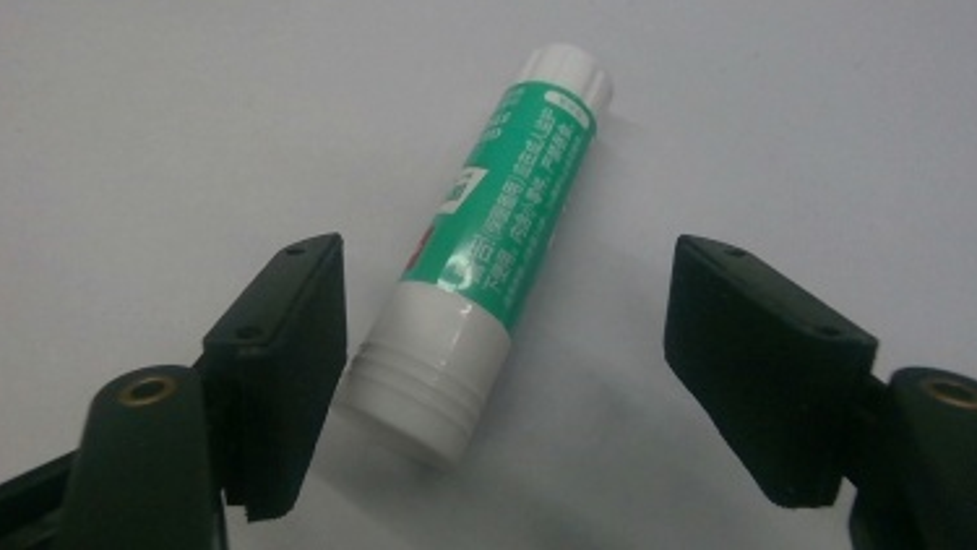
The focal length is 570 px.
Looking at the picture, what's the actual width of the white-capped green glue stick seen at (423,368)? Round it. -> 2cm.
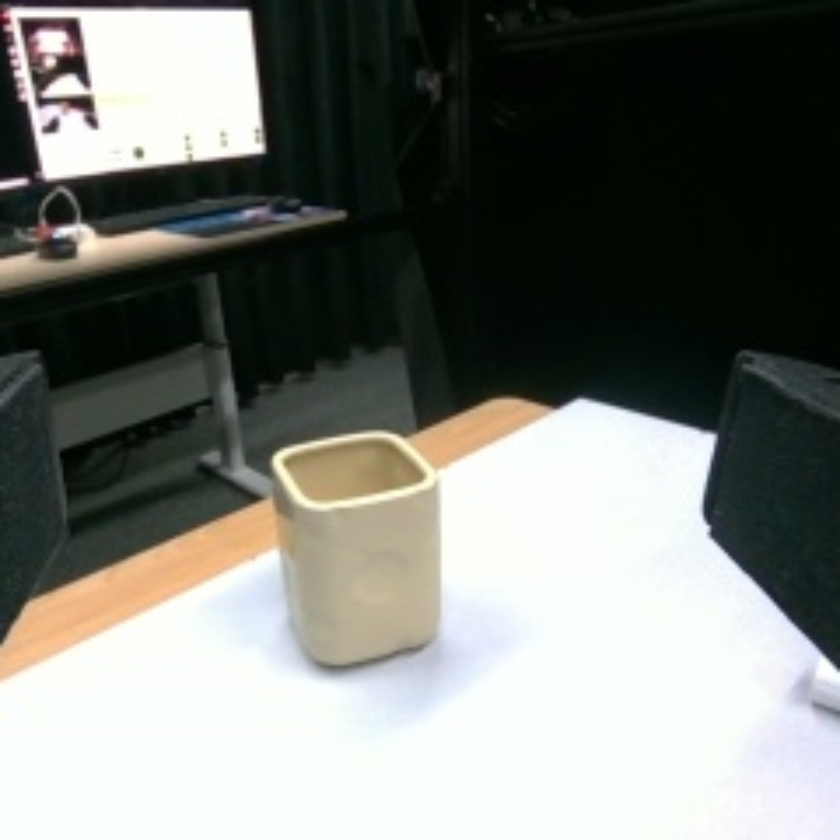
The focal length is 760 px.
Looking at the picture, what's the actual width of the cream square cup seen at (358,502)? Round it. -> 9cm.
